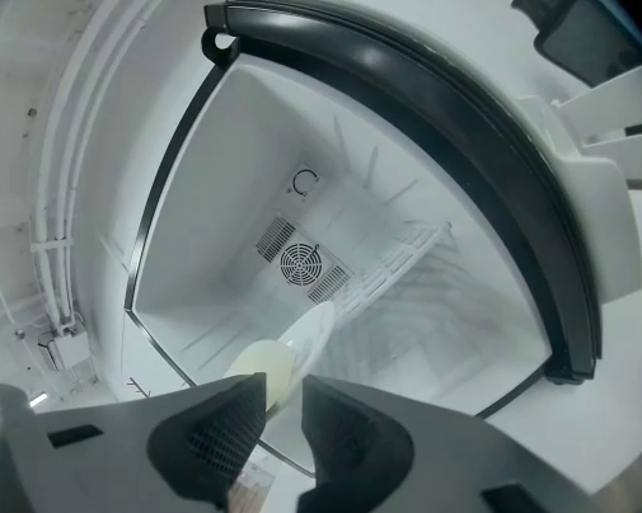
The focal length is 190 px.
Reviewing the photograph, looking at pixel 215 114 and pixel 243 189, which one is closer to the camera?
pixel 215 114

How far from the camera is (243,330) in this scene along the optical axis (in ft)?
1.144

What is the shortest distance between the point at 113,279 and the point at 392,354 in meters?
2.115

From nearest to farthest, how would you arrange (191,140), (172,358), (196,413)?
(196,413) → (191,140) → (172,358)

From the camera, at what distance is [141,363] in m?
1.255

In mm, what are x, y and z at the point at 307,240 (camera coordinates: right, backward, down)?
(-25, -355, -30)

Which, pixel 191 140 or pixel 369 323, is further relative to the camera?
pixel 369 323

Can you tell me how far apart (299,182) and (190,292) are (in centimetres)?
29.8

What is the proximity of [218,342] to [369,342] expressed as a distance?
0.960 feet

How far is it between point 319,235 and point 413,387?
287mm

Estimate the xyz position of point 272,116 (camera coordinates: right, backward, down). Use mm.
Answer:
(-51, -203, -171)

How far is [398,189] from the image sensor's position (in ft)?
0.635

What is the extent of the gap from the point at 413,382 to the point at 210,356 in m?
0.322

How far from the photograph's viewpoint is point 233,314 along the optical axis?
0.362 m

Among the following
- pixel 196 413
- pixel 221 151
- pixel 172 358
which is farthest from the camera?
pixel 172 358

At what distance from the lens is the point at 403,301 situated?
1.123ft

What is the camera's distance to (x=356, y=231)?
33.9 centimetres

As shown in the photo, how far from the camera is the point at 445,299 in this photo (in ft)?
1.048

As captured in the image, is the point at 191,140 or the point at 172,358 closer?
the point at 191,140

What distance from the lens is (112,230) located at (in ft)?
3.299

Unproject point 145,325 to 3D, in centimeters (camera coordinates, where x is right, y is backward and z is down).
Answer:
(-27.0, -21.1, 10.4)

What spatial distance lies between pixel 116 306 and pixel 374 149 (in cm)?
230.2

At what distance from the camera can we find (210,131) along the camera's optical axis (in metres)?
0.157
